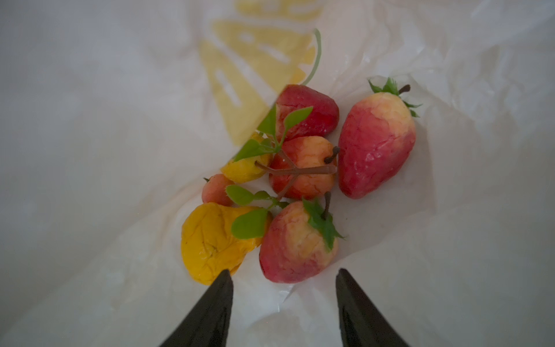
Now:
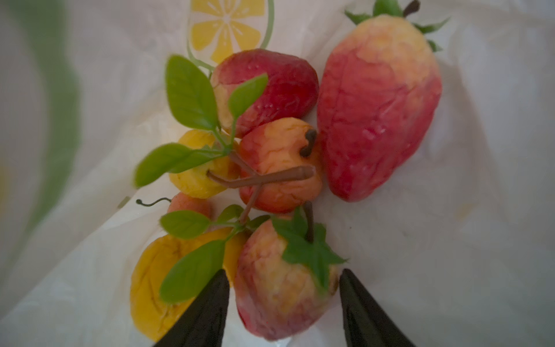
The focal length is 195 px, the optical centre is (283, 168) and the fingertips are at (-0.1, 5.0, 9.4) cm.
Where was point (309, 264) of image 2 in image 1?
[322, 232]
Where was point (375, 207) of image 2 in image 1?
[365, 207]
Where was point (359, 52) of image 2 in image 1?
[372, 110]
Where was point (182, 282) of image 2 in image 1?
[245, 224]
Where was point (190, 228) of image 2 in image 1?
[243, 197]
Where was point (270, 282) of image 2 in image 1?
[297, 237]
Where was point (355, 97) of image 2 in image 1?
[366, 134]
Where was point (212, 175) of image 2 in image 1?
[260, 164]
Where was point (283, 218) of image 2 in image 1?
[307, 201]
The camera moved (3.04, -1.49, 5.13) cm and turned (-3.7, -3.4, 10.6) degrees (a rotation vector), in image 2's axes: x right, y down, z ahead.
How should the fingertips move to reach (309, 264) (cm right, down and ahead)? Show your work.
In image 1: (322, 232)
Lens distortion: small
Without the rotation = (322, 232) rotated by (3.7, 3.4, -10.6) degrees = (343, 210)
Parallax in y = 210 - 264 = -54 px
Pixels from centre = 210 - 168 = 42 px
Depth = (focal length * move down - pixels from centre * move ahead) / parallax = (195 * (-1.49) - 42 * 5.13) / (-54) = (-290.55 - 215.46) / (-54) = -506.01 / (-54) = 9.4 cm
Right of the camera: about 1.2 cm
Down from the camera: about 4.3 cm
Offset = (right, down, depth) - fingertips = (1.2, 4.3, 9.4) - (-0.1, 5.0, 9.4) = (1.3, -0.7, 0.0) cm
Between the fingers? yes
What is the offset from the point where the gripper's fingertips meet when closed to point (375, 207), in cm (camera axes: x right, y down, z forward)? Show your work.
In image 1: (365, 207)
Lens distortion: small
Without the rotation = (365, 207) rotated by (3.7, 3.4, -10.6) degrees = (383, 178)
Parallax in y = 178 - 207 = -29 px
Pixels from centre = 178 - 168 = 10 px
Depth = (focal length * move down - pixels from centre * move ahead) / parallax = (195 * (-1.49) - 10 * 5.13) / (-29) = (-290.55 - 51.3) / (-29) = -341.85 / (-29) = 11.8 cm
Right of the camera: about 5.5 cm
Down from the camera: about 2.2 cm
Offset = (right, down, depth) - fingertips = (5.5, 2.2, 11.8) - (-0.1, 5.0, 9.4) = (5.6, -2.8, 2.4) cm
Between the fingers? no
